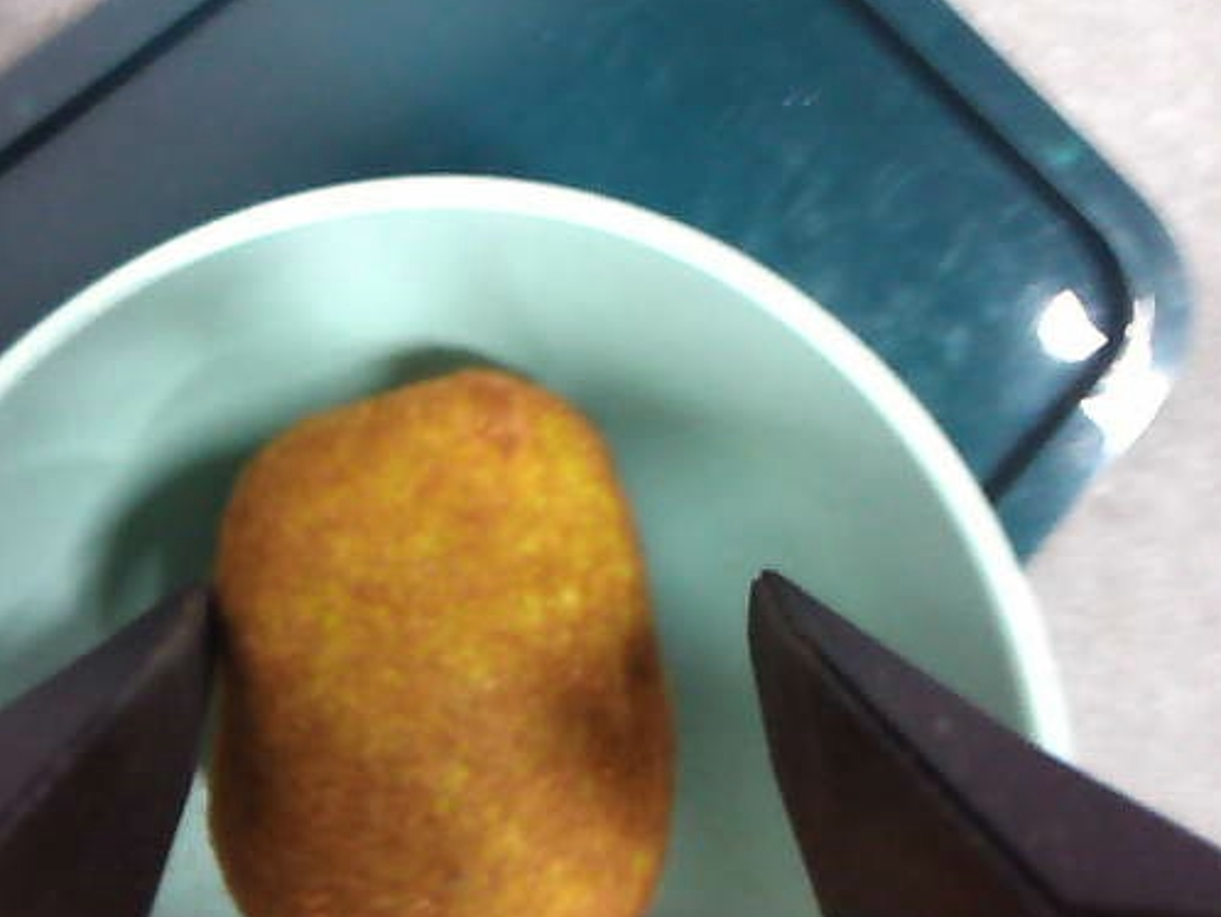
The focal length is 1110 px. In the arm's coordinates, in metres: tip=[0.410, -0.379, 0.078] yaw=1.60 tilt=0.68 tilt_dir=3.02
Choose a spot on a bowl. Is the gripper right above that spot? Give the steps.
Bowl: pixel (62, 494)
Where the gripper would land: (495, 609)
Gap right in the image ≈ -0.050 m
Gap up in the image ≈ 0.013 m
Image right, in the arm's axes = (cos(yaw), sin(yaw)) = (cos(1.60), sin(1.60)) = (-0.029, 1.000)
Image up, in the arm's axes = (-sin(yaw), cos(yaw)) = (-1.000, -0.029)
Move = gap right × image right + gap up × image up = -0.050 × (-0.029, 1.000) + 0.013 × (-1.000, -0.029) = (-0.012, -0.050) m
Target = tip + move = (0.410, -0.379) + (-0.012, -0.050) = (0.398, -0.429) m
Length of the move = √((-0.012)² + (-0.050)²) = 0.051 m
Lined up (within 0.02 m)? 0.051 ≥ 0.02, so no
